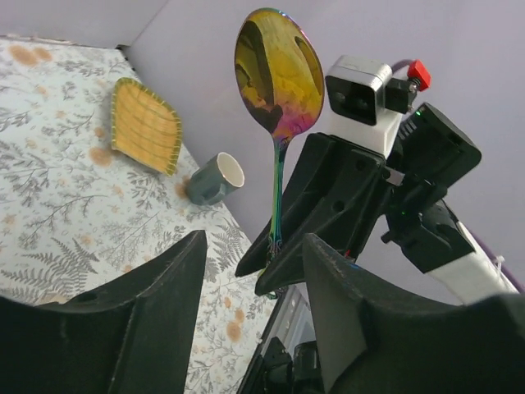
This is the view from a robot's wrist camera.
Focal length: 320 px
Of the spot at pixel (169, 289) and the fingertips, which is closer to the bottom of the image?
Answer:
the spot at pixel (169, 289)
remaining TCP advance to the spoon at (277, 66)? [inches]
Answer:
2.2 inches
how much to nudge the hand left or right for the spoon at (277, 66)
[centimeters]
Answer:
1.1 centimeters right
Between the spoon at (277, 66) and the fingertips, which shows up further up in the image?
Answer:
the spoon at (277, 66)
